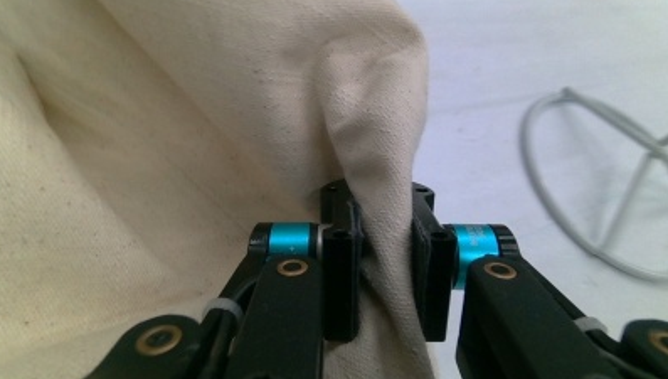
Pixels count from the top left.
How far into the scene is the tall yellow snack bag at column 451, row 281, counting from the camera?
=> Not in this picture.
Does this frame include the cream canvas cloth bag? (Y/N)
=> Y.
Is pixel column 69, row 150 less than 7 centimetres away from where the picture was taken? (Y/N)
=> N.
